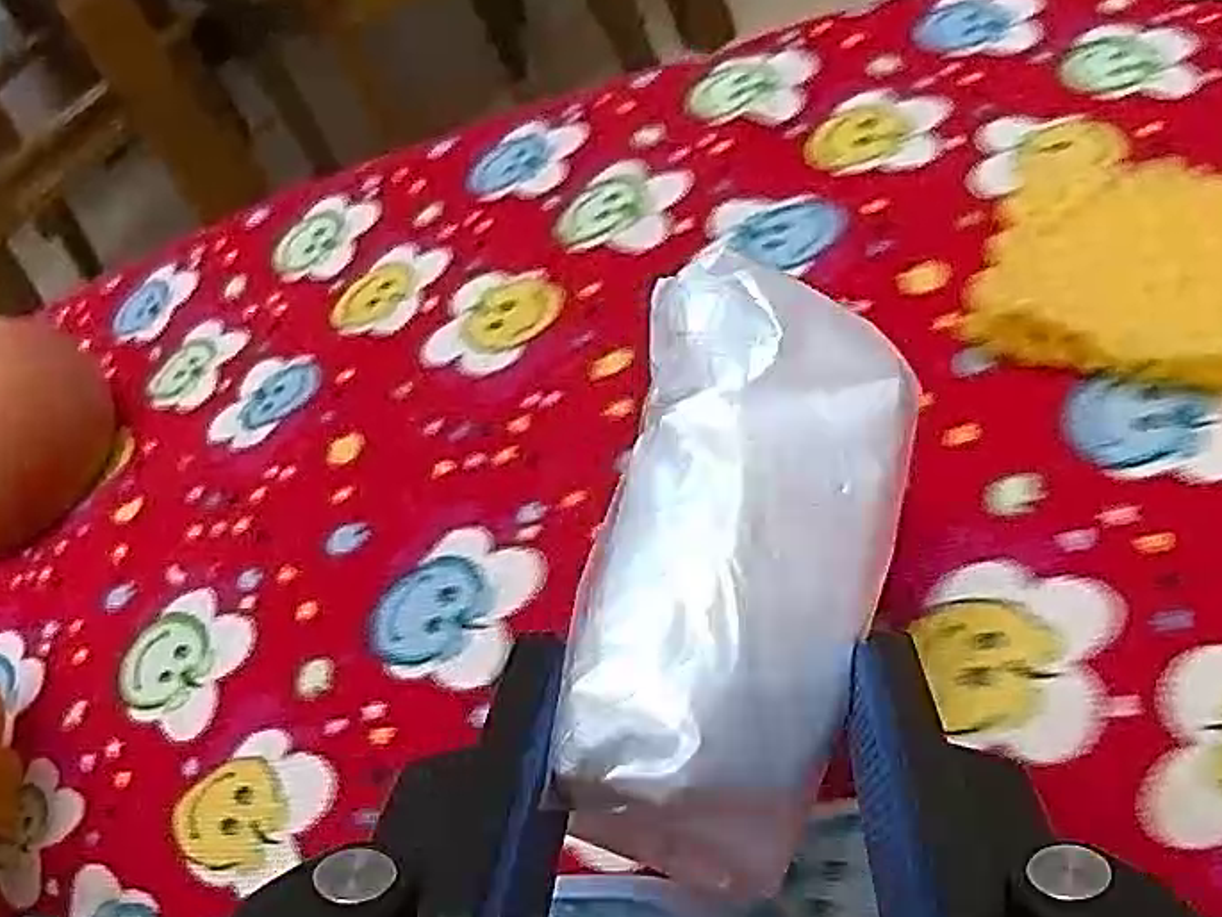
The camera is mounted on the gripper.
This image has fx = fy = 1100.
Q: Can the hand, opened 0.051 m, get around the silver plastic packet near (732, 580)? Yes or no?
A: Yes
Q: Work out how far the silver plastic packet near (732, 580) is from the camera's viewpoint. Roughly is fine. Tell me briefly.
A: The range from the camera to the silver plastic packet near (732, 580) is 4 in.
